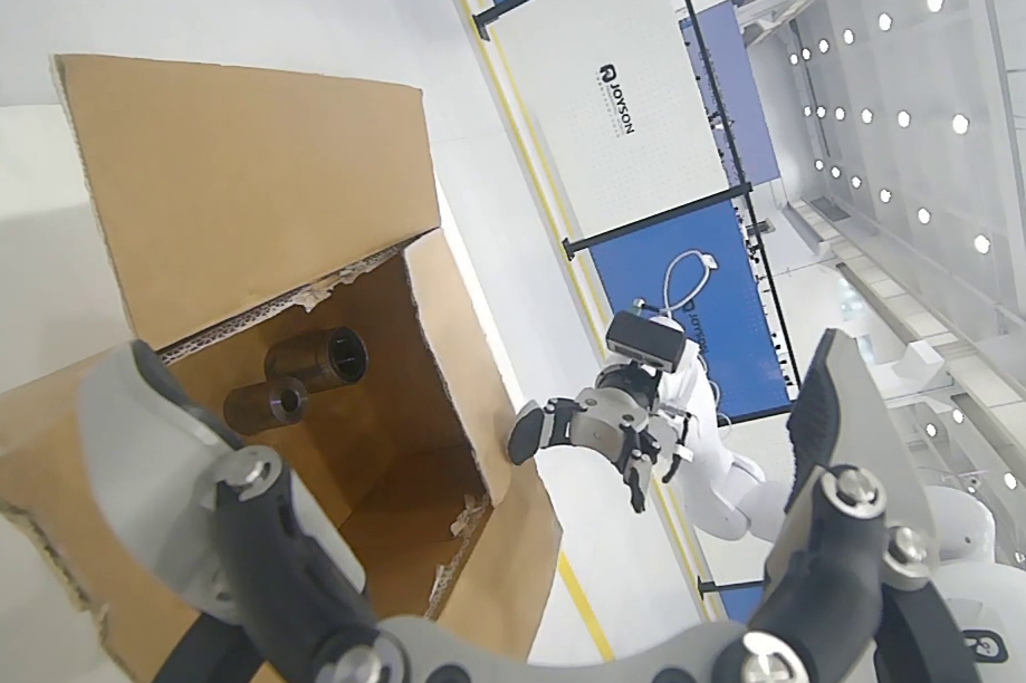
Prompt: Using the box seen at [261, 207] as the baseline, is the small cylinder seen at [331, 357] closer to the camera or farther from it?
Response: farther

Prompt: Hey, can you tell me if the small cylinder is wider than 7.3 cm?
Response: no

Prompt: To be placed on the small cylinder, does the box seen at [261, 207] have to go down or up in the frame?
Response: down

